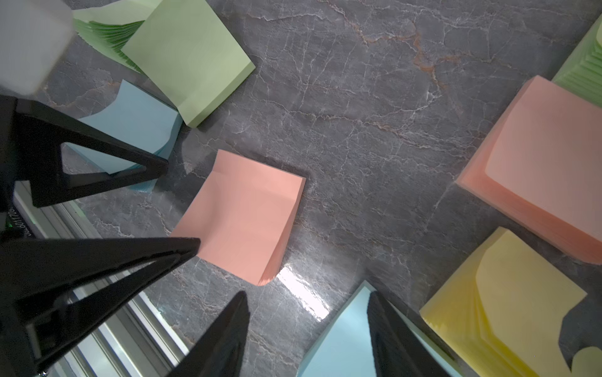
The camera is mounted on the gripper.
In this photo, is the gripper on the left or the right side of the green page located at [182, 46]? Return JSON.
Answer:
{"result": "right"}
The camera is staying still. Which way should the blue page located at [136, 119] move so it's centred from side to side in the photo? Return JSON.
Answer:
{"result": "right"}
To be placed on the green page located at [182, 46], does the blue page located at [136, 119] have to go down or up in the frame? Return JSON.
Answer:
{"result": "up"}
